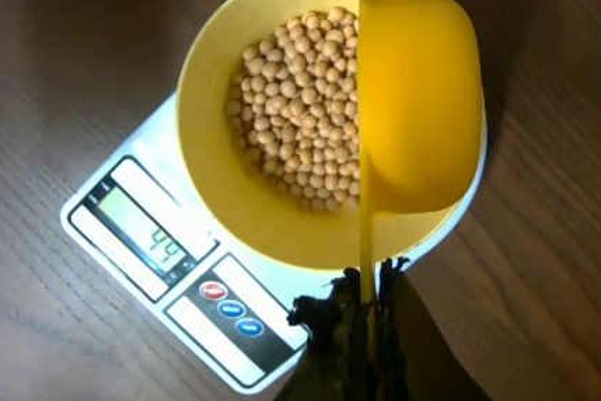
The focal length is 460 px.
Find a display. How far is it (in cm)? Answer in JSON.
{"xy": [149, 237], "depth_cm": 24.5}
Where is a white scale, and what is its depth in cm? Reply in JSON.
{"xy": [212, 288], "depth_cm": 24.9}
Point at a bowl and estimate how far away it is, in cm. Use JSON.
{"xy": [308, 240], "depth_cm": 19.8}
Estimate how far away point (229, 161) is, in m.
0.198
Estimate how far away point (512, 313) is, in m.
0.277
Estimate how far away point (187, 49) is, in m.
0.250
